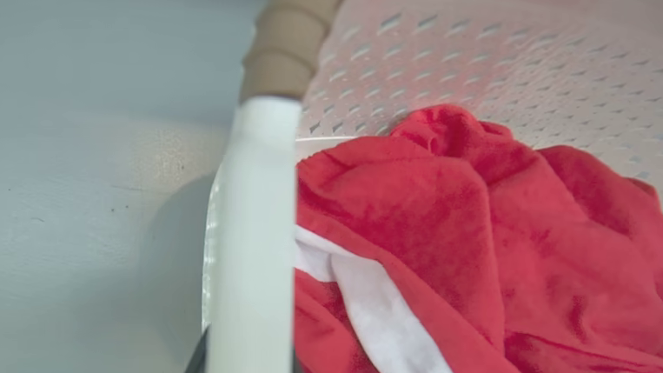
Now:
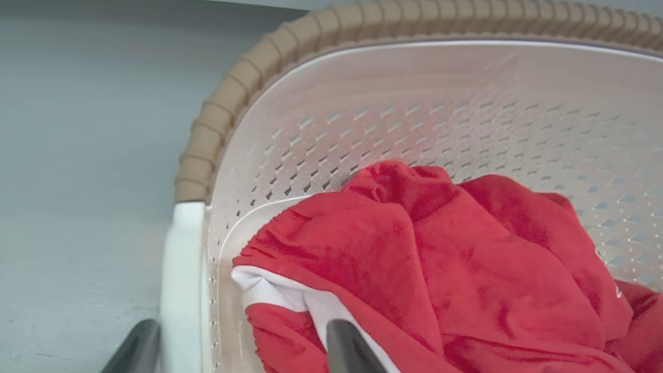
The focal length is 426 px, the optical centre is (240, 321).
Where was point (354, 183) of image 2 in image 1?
[408, 127]
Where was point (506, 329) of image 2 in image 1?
[578, 330]
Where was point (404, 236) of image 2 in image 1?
[477, 202]
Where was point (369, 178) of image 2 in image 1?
[425, 124]
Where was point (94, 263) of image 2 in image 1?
[57, 205]
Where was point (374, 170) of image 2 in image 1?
[431, 115]
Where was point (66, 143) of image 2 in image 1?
[24, 39]
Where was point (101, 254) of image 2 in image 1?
[67, 194]
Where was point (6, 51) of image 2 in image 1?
out of view
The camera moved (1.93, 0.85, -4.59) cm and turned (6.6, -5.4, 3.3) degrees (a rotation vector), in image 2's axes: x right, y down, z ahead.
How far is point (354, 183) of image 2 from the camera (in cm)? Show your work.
In image 1: (408, 127)
Lens distortion: small
Without the rotation = (408, 127) rotated by (-6.6, 5.4, -3.3) degrees = (437, 167)
Parallax in x = 437 − 354 = 83 px
Pixels from centre = 437 − 240 = 197 px
Depth = (focal length × move right − pixels from centre × move ahead) / parallax = (426 × 1.93 − 197 × (-4.59)) / 83 = (822.18 − (-904.23)) / 83 = 1726.41 / 83 = 20.8 cm
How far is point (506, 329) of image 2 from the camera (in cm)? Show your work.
In image 1: (578, 330)
Lens distortion: too large to triangulate
Estimated depth ≈ 17.9 cm
